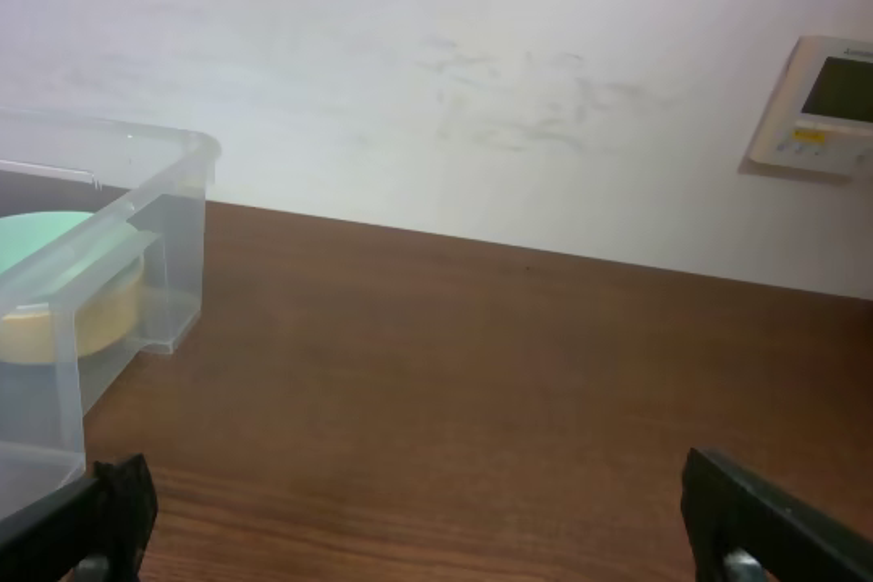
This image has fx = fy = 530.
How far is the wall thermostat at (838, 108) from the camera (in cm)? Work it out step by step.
Actual size ~ 12.8 cm
Opposite edges: (829, 173), (849, 41)
Apparent size = sqrt((849 - 829)**2 + (173 - 41)**2) = 134 px
Distance from the camera = focal length * actual size / apparent size = 530 * 12.8 / 134 = 50.6 cm
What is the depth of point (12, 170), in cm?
39.6
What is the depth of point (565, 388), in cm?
40.1
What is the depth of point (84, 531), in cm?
7.9
